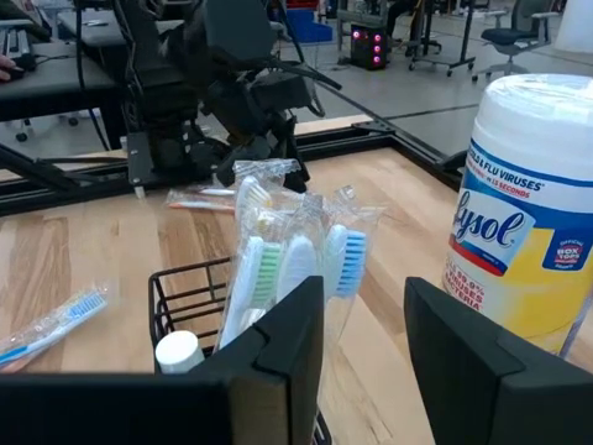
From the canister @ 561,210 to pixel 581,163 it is 1.1 in.
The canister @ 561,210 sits 8.4 in from the camera.
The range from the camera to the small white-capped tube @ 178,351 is 8.6 in.
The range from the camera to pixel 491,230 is 9.7 in.
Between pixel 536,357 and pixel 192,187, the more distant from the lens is pixel 192,187.
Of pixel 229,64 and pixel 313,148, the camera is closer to pixel 229,64.
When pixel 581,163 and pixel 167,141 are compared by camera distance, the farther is pixel 167,141.
